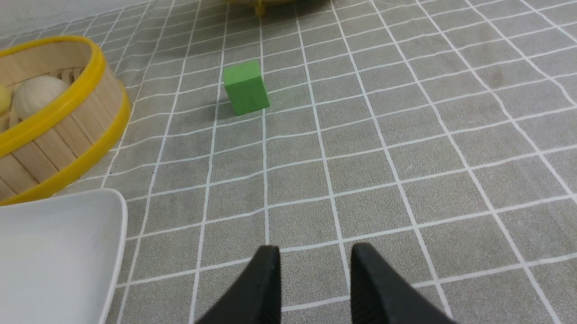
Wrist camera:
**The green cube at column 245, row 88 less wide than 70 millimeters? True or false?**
True

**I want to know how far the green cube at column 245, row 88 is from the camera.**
15.2 inches or so.

